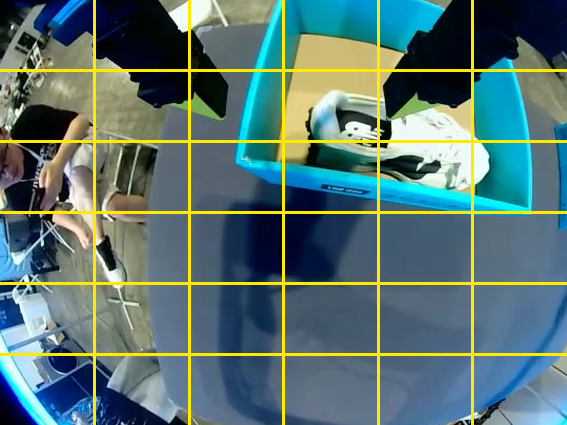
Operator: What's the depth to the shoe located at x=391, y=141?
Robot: 8.5 inches
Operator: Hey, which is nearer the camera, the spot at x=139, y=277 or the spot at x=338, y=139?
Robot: The spot at x=338, y=139
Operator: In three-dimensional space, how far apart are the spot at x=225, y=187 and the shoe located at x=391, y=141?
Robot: 10.1 inches
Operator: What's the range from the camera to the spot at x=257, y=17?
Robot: 44.0 inches
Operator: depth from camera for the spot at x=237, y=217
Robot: 13.8 inches
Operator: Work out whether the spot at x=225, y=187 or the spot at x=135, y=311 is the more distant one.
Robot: The spot at x=135, y=311
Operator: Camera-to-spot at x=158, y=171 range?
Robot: 14.8 inches
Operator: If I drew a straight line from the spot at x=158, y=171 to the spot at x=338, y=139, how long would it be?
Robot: 13.2 inches
